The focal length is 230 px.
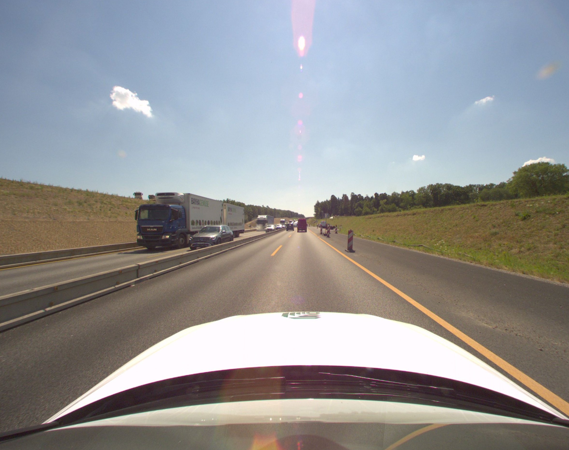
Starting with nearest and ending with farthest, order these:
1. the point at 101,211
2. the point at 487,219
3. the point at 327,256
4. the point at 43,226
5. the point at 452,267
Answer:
the point at 452,267
the point at 327,256
the point at 487,219
the point at 43,226
the point at 101,211

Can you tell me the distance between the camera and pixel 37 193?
164 feet

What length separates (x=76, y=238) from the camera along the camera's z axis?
125 ft

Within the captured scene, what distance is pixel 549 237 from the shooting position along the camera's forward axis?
32.0ft

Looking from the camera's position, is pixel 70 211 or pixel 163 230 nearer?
pixel 163 230

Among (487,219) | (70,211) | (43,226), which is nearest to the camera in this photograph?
(487,219)

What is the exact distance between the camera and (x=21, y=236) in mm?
32128

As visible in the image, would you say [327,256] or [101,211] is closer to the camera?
[327,256]

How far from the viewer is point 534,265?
8.25 meters

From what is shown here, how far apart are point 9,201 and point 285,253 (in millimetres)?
55069

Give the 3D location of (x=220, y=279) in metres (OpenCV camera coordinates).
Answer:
(-1.81, 1.54, 6.82)

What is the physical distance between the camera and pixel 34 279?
25.0 ft

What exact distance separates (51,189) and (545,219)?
78.3m

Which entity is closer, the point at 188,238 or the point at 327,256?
the point at 327,256

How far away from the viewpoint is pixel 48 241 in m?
34.1

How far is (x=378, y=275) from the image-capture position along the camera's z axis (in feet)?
22.5

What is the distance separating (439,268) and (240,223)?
26395 millimetres

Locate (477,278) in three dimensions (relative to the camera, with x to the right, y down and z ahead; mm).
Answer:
(5351, 1473, 6164)

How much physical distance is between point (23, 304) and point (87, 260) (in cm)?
950

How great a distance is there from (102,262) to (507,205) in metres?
23.1

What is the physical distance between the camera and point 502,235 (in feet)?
40.0

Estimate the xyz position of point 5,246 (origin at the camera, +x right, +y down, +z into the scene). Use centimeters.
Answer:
(-3227, 245, 2915)

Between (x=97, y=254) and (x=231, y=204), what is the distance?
1517cm
